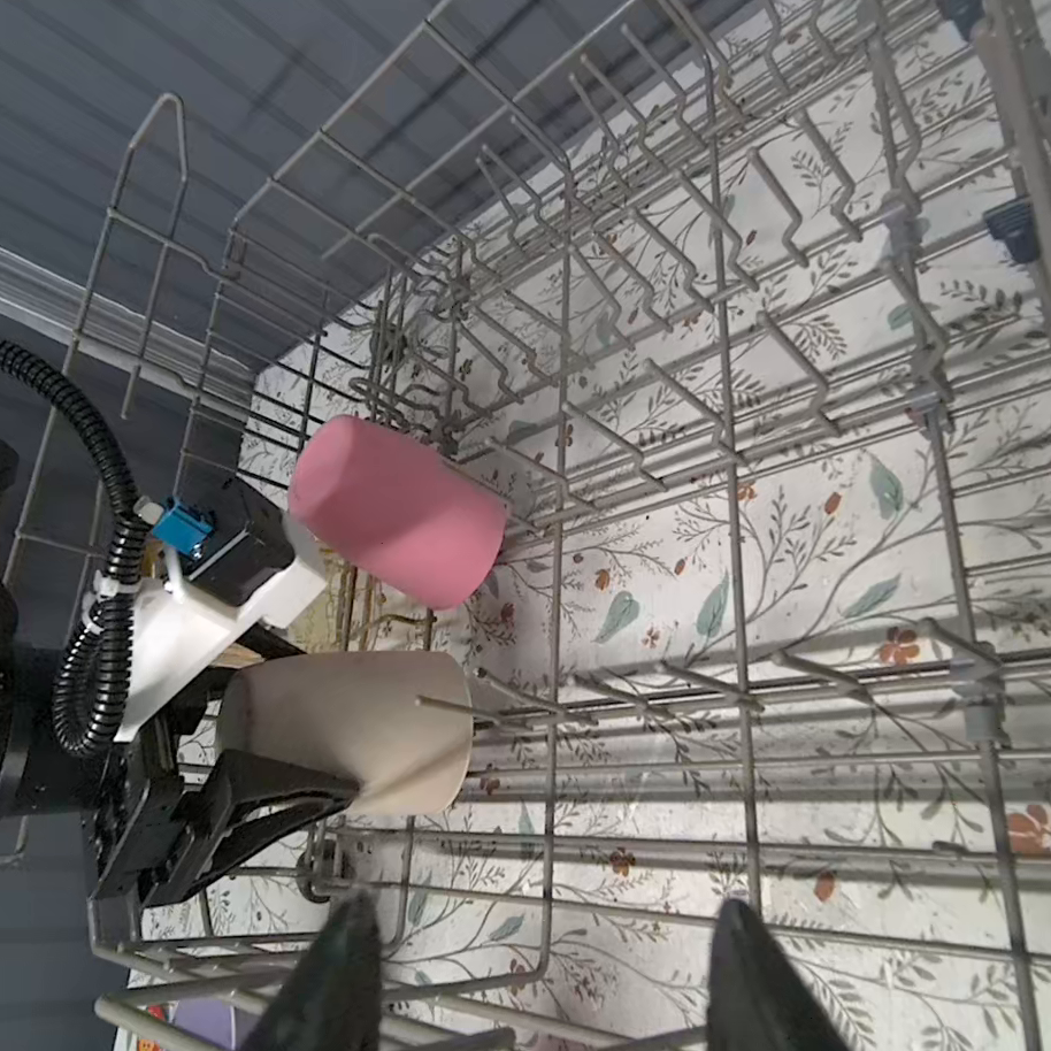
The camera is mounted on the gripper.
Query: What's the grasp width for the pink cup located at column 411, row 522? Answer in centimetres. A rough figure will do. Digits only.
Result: 7
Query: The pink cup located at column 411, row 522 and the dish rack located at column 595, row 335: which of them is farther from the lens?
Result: dish rack
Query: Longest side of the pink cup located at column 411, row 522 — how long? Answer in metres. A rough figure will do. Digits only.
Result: 0.12
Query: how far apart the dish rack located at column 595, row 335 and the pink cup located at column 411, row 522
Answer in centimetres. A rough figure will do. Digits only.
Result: 18
